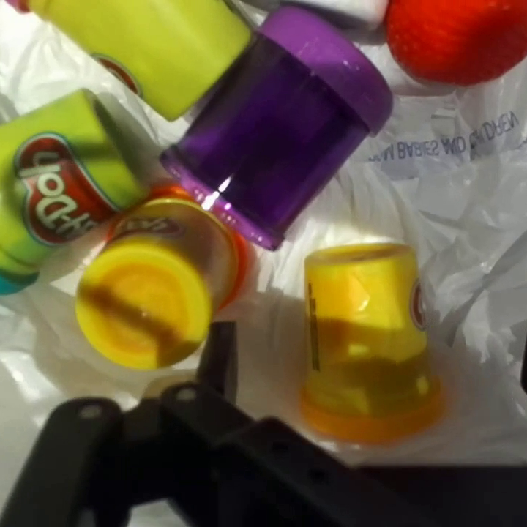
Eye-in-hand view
Which is the closer of the two, the yellow tub @ (364,329) or the purple jar? Answer in JSON. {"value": "purple jar"}
What's the grasp width for the purple jar, in centimeters? Answer in JSON. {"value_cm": 5.2}
How far does the camera sit from the lime-yellow tub @ (168,51), in centimeters? Answer in JSON. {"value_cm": 13.6}
